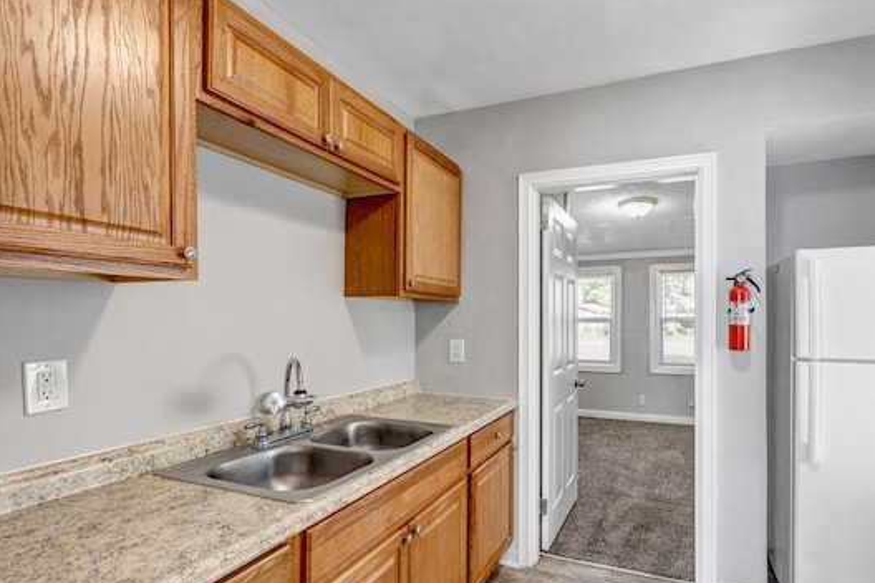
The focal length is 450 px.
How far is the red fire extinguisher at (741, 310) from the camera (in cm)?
199.3
